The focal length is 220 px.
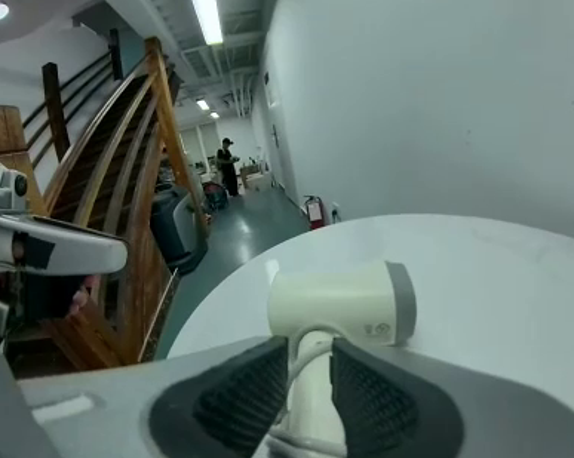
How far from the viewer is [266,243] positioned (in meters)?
2.36

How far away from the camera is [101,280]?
85.5cm

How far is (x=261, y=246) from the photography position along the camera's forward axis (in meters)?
2.33

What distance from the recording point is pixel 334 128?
1.20 m

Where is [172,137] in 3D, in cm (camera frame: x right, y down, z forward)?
(-130.9, -103.5, 231.3)

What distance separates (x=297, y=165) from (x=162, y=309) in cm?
191.8

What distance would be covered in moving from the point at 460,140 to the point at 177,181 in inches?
105.66

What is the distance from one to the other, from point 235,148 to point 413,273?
5.18 metres

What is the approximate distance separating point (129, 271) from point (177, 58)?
3172mm

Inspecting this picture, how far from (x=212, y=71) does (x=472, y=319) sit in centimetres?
464.9

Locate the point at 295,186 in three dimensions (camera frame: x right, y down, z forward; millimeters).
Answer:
(111, -553, 2827)

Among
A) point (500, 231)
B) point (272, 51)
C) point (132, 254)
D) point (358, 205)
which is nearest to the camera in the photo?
point (500, 231)

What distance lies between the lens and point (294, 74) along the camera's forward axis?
1640 millimetres

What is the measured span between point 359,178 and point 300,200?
1736 mm

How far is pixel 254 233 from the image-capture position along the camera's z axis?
8.853 feet

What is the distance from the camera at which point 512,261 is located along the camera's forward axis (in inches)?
8.64

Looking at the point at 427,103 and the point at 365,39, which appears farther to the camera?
the point at 365,39

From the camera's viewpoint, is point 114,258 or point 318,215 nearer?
point 114,258

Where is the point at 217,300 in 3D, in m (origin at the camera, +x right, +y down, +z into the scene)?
(-0.098, 0.099, 0.301)

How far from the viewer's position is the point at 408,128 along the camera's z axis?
618mm

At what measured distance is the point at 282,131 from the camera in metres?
2.75

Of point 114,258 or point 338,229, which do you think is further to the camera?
point 338,229

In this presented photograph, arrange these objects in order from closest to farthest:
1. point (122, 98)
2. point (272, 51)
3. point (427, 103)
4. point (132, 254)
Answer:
point (427, 103) < point (132, 254) < point (122, 98) < point (272, 51)
